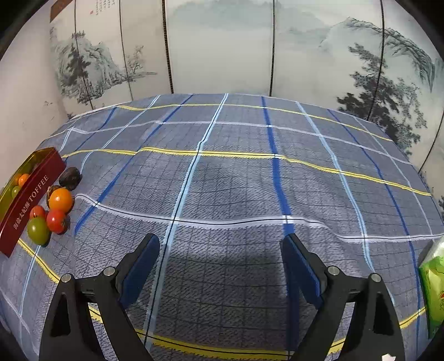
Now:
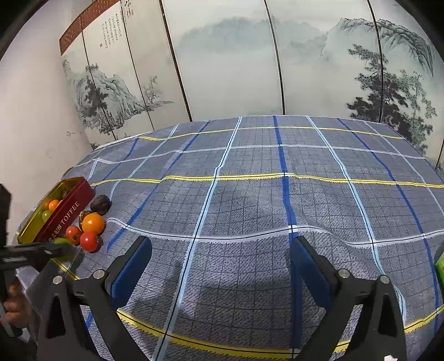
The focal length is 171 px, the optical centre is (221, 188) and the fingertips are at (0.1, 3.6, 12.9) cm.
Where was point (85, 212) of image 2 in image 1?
[53, 187]
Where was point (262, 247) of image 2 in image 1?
[253, 236]
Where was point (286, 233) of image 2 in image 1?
[280, 223]
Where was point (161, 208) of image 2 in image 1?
[135, 184]
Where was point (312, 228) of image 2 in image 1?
[307, 222]
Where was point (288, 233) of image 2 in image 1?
[282, 223]
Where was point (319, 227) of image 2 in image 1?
[314, 219]
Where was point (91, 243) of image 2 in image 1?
[58, 223]
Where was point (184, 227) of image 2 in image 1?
[162, 206]
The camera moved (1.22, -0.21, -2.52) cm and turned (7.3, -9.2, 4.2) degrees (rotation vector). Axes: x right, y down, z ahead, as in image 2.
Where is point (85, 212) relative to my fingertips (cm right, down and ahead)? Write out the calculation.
In image 1: (53, 187)
Lens distortion: too large to triangulate
Estimated depth ≈ 22.4 cm
Right of the camera ≈ -23.5 cm
Down from the camera ≈ 4.2 cm
Offset = (right, down, depth) - fingertips = (-23.5, 4.2, 22.4) - (0.1, 3.6, 12.9) = (-23.6, 0.6, 9.5) cm
Between the fingers? no
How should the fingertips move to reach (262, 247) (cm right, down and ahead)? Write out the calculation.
In image 1: (253, 236)
Lens distortion: small
Corrected for the turn = (253, 236) rotated by (-7.3, 9.2, -4.2) degrees = (290, 260)
Parallax in x = 290 - 262 = 28 px
Pixels from centre = 290 - 221 = 69 px
Depth = (focal length · move right - pixels from centre · move ahead) / parallax = (171 · 1.22 - 69 · (-2.52)) / 28 = (208.62 - (-173.88)) / 28 = 382.5 / 28 = 13.7 cm
Right of the camera ≈ 3.5 cm
Down from the camera ≈ 5.0 cm
Offset = (right, down, depth) - fingertips = (3.5, 5.0, 13.7) - (0.1, 3.6, 12.9) = (3.4, 1.4, 0.8) cm
Between the fingers? maybe
